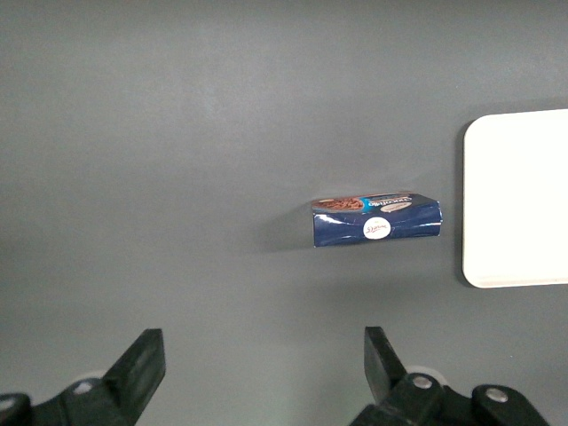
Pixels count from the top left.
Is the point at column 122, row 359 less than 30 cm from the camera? yes
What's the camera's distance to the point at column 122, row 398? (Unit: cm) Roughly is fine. around 11 cm
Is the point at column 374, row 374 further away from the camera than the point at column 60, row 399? yes
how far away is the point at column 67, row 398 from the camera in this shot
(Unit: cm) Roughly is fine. around 10 cm
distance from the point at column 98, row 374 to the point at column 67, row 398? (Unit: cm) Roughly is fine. around 43 cm
